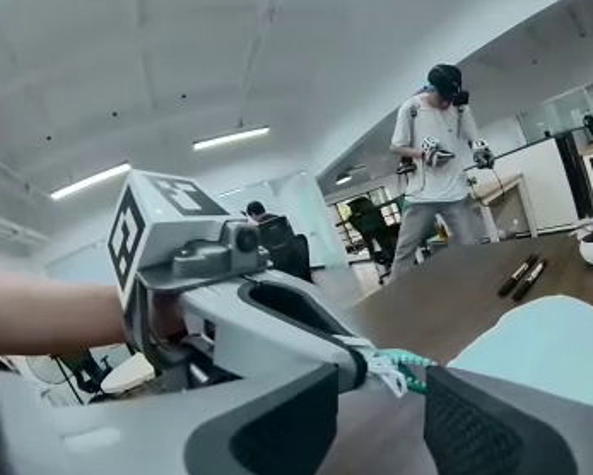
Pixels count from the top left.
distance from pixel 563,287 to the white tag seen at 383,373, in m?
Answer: 0.352 m.
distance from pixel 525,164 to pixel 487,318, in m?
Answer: 2.527 m.
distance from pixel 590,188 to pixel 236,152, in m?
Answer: 5.746 m.
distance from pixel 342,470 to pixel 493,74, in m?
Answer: 5.749 m.
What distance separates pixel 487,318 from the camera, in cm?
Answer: 28.9 cm.
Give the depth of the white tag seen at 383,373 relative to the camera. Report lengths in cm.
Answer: 10.9 cm.
